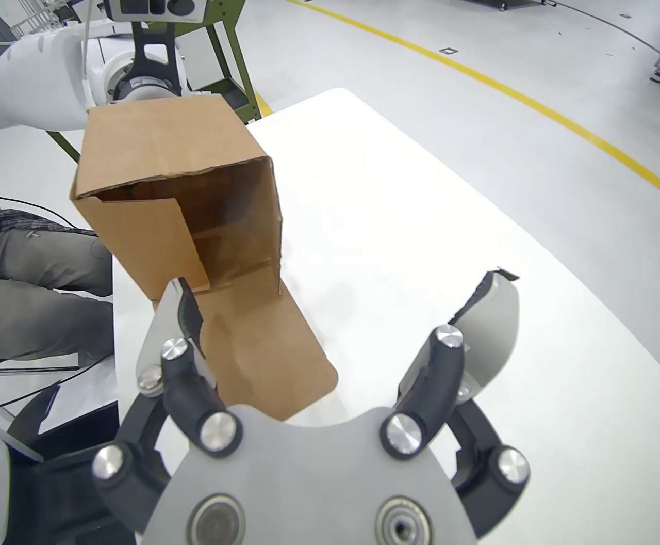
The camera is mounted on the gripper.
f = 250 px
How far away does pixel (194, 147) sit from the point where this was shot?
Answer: about 12.1 cm
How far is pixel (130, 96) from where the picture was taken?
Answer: about 19.8 cm
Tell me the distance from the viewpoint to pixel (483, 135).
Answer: about 129.7 cm
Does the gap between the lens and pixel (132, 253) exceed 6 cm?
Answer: yes
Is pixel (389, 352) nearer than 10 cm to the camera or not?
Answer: no
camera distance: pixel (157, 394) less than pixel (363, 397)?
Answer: yes
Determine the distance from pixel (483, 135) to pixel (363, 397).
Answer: about 159.5 cm
